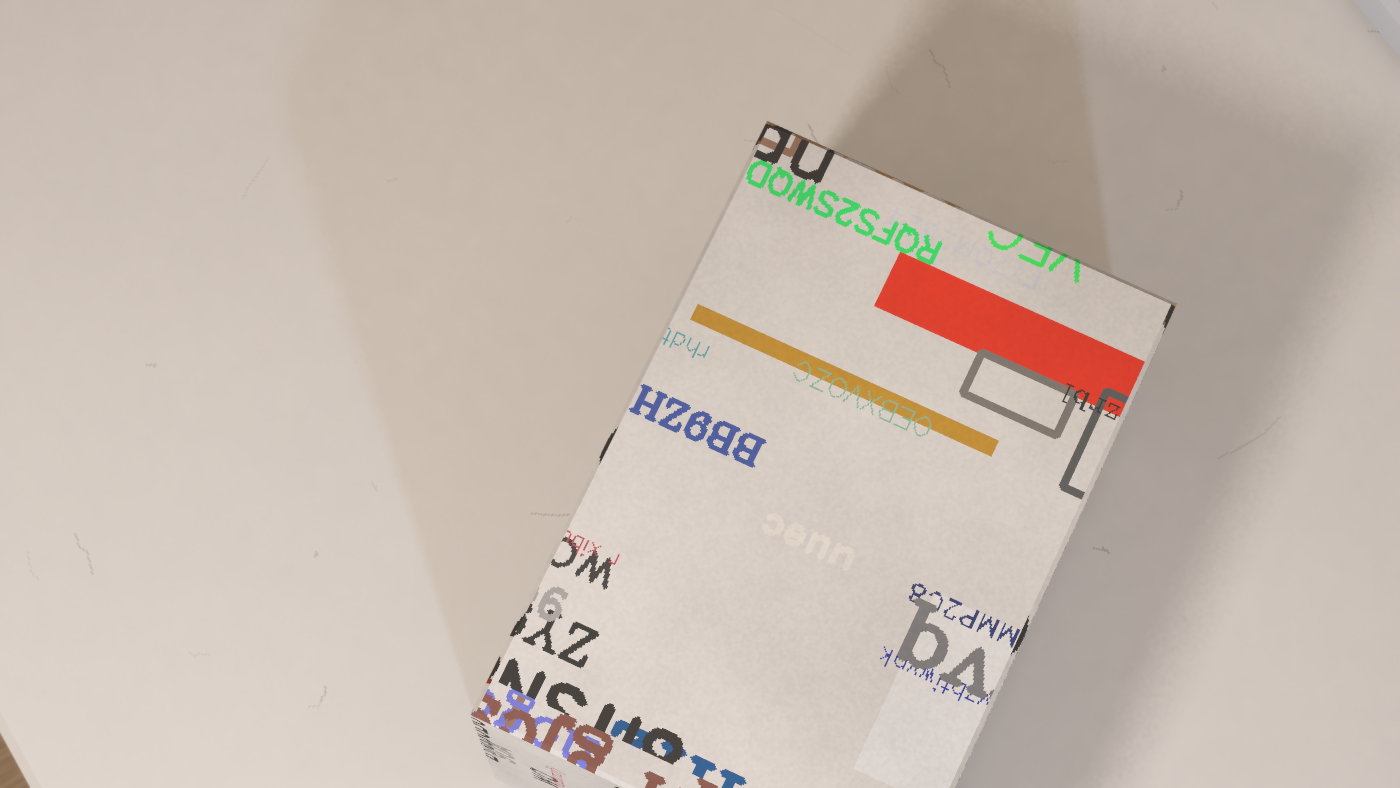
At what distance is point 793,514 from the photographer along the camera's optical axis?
562mm

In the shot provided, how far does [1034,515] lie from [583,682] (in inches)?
3.14

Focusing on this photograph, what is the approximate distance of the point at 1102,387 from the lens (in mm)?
568

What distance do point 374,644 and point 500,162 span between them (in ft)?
0.32

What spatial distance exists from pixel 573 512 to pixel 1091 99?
15.3 centimetres

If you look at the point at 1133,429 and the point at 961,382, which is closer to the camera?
the point at 961,382

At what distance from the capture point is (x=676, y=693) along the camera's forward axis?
1.819ft

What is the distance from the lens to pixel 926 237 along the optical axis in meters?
0.57

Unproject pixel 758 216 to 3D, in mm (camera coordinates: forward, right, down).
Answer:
(576, 10, -30)

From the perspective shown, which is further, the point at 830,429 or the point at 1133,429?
the point at 1133,429

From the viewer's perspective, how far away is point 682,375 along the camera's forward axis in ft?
1.87

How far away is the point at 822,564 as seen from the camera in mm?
560

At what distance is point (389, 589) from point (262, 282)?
0.07m

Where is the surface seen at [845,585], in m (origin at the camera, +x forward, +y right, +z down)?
(0.559, 0.024, 0.032)

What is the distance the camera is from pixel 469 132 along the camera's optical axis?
65.2 centimetres

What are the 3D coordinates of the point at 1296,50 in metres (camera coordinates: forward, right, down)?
(0.656, 0.115, -0.067)

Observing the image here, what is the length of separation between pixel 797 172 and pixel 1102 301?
5.6 centimetres

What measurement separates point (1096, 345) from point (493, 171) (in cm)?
13.7

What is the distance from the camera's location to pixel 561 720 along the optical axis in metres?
0.55

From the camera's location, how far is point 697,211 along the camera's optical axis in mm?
648

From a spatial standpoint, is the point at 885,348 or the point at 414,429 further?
the point at 414,429
